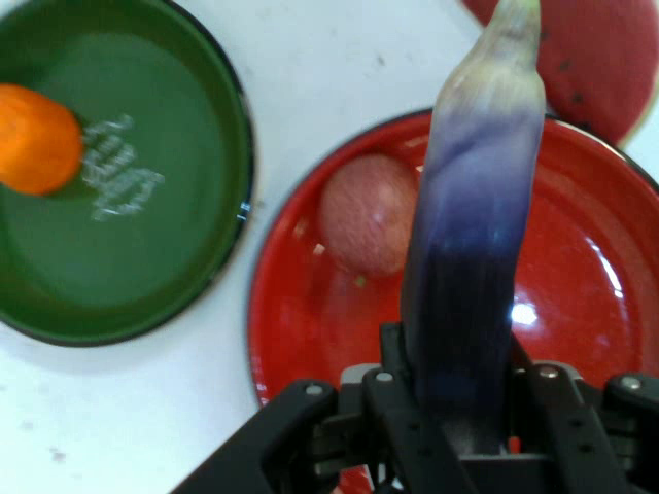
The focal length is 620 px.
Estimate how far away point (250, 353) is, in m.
0.365
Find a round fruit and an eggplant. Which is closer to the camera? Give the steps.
Round fruit: at (368, 210), depth ~ 32.6 cm
Eggplant: at (478, 225), depth ~ 13.6 cm
Compare the depths: 13.6 < 32.6
Answer: eggplant
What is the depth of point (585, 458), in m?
0.098
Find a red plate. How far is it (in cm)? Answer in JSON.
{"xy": [586, 279], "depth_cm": 35.0}
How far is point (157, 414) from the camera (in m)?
0.400
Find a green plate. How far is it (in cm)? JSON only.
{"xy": [153, 268], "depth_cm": 40.2}
